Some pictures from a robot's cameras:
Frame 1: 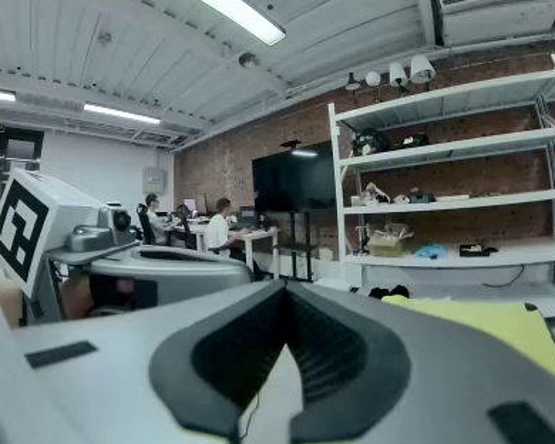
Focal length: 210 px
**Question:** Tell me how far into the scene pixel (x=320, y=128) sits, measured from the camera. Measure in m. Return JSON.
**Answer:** {"estimate_m": 2.48}

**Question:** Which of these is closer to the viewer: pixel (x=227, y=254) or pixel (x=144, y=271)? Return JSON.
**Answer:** {"estimate": "pixel (x=144, y=271)"}

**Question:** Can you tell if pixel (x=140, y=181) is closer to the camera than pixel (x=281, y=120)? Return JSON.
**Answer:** {"estimate": false}

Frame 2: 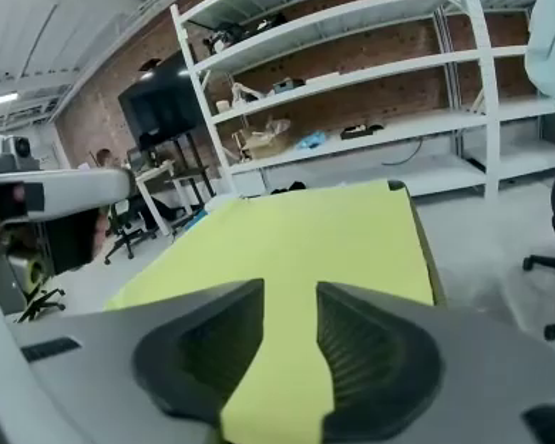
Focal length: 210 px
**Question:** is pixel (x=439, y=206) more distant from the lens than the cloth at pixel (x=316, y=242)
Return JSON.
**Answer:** {"estimate": true}

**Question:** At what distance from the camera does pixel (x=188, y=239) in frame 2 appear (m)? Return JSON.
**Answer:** {"estimate_m": 0.60}

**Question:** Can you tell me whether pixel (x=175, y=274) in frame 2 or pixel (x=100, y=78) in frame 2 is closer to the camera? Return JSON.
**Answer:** {"estimate": "pixel (x=175, y=274) in frame 2"}

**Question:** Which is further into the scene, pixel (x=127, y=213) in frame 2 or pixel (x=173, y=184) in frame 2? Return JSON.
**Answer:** {"estimate": "pixel (x=173, y=184) in frame 2"}

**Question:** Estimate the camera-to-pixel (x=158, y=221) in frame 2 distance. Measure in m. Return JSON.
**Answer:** {"estimate_m": 2.34}

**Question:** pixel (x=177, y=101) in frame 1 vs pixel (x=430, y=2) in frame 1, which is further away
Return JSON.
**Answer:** {"estimate": "pixel (x=177, y=101) in frame 1"}

